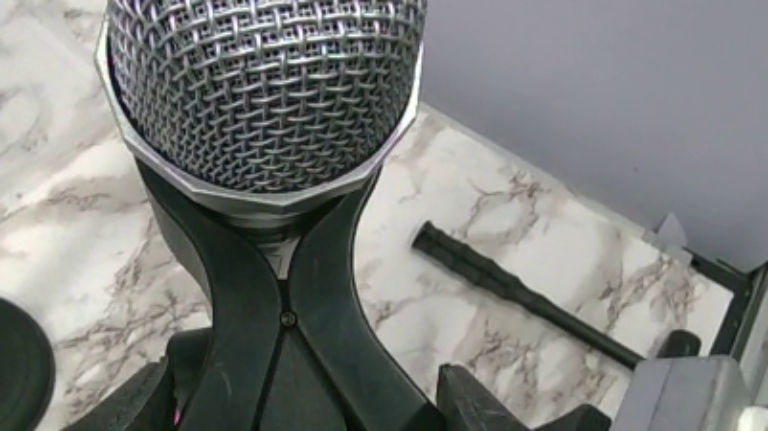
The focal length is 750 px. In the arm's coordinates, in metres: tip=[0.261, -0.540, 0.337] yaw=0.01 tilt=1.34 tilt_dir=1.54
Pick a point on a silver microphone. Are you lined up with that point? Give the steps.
Silver microphone: pixel (263, 10)
Going straight down, the gripper lands at: (310, 385)
Error right in the image ≈ -0.014 m
Error up in the image ≈ 0.025 m
Image right, in the arm's axes = (cos(yaw), sin(yaw)) = (cos(0.01), sin(0.01)) = (1.000, 0.010)
Image up, in the arm's axes = (-sin(yaw), cos(yaw)) = (-0.010, 1.000)
Move = error right × image right + error up × image up = -0.014 × (1.000, 0.010) + 0.025 × (-0.010, 1.000) = (-0.014, 0.025) m
Target = tip + move = (0.261, -0.540) + (-0.014, 0.025) = (0.247, -0.515) m
Distance to move = √((-0.014)² + 0.025²) = 0.029 m
Lined up (within 0.02 m)? 0.029 ≥ 0.02, so no
